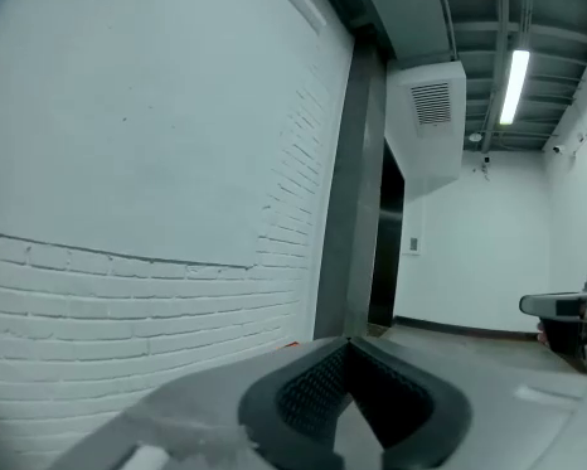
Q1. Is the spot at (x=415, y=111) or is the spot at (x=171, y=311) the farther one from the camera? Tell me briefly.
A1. Probably the spot at (x=415, y=111).

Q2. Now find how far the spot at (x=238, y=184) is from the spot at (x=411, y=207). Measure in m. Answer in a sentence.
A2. That's roughly 3.00 m.

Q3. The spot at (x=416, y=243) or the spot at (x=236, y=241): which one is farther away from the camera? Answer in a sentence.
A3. The spot at (x=416, y=243) is the more distant one.

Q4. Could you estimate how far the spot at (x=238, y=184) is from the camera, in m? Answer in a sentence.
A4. The depth is 0.79 m.

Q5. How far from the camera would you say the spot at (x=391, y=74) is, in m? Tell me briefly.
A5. Close to 1.29 m.

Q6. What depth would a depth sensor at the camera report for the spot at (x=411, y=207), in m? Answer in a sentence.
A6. It's about 2.80 m away.

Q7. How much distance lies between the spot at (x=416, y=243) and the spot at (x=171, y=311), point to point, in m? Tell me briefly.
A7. Just about 3.20 m.

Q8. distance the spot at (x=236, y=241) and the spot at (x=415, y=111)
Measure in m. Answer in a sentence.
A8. The distance is about 2.01 m.

